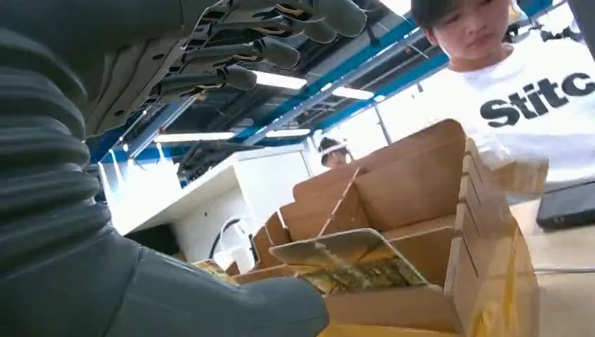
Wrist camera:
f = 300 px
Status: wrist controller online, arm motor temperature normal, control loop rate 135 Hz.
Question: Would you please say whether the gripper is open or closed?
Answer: It looks open.

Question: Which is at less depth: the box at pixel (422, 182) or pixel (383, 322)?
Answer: That's pixel (383, 322).

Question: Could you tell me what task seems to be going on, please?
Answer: The robotic hand seems to be handling cards at a divided cardboard box.

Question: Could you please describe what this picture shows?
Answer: A dark robotic hand is next to a brown divided cardboard box holding a printed card, with a person in a white "Stitch" shirt standing behind it in a bright indoor space.

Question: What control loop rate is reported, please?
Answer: 135 Hz

